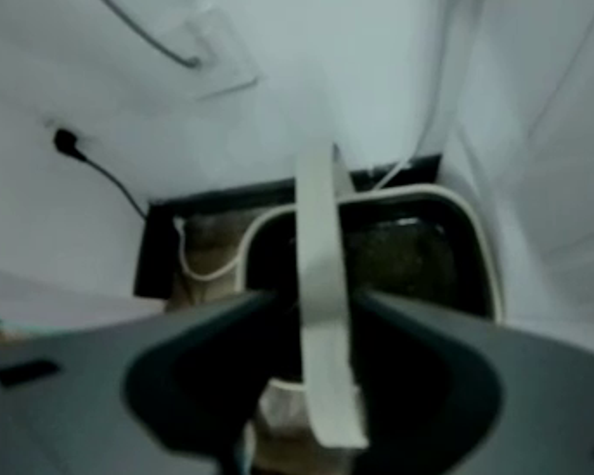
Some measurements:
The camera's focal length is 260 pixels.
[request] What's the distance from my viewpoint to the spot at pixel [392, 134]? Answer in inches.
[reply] I'd estimate 12.2 inches.
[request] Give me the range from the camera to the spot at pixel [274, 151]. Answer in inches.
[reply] Roughly 13.8 inches.
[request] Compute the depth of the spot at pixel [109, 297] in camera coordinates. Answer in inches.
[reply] About 18.0 inches.
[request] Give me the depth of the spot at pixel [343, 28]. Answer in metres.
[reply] That's 0.169 metres.
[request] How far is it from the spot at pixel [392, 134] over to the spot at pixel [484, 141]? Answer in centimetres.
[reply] Approximately 12.6 centimetres.
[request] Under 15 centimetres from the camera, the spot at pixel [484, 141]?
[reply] nope
